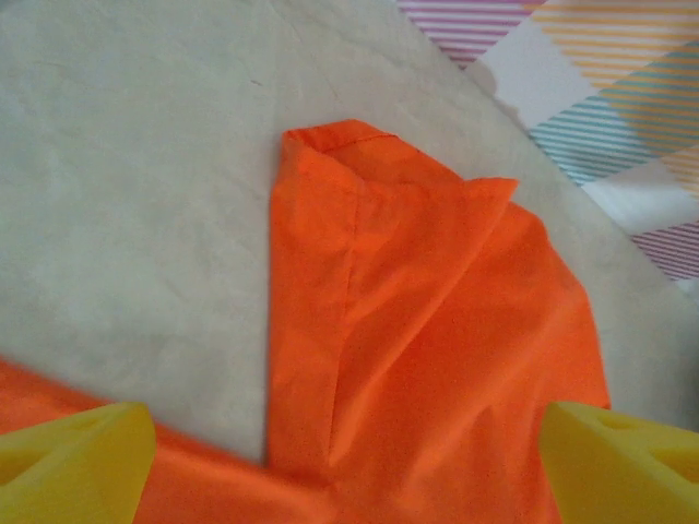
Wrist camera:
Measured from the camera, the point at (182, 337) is 10.4 in away.
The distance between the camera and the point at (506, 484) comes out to 13.2 in.
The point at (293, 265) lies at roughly 11.4 in from the camera.
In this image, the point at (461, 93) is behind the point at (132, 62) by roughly 4.7 in.
